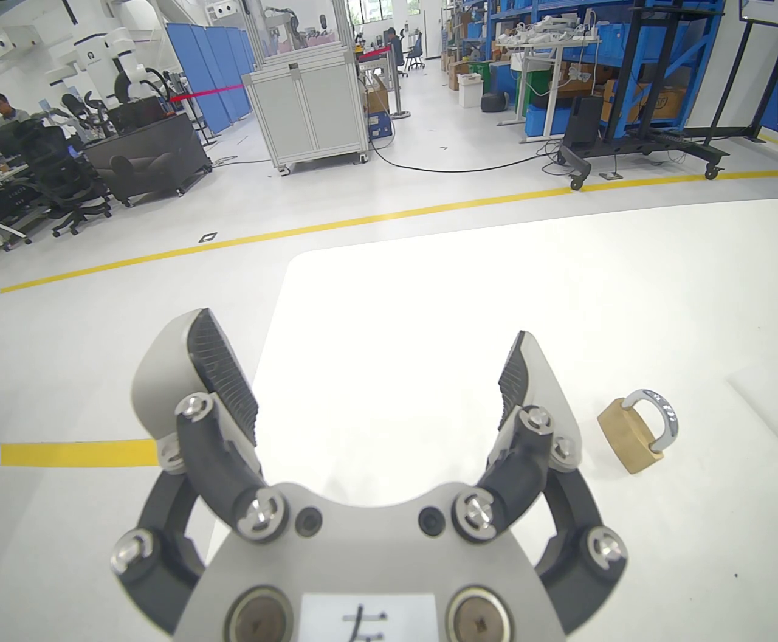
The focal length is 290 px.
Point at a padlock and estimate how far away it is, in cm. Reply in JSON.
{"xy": [631, 434], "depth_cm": 20.1}
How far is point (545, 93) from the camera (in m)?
2.39
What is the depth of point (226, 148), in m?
4.29
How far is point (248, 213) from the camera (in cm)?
237.9
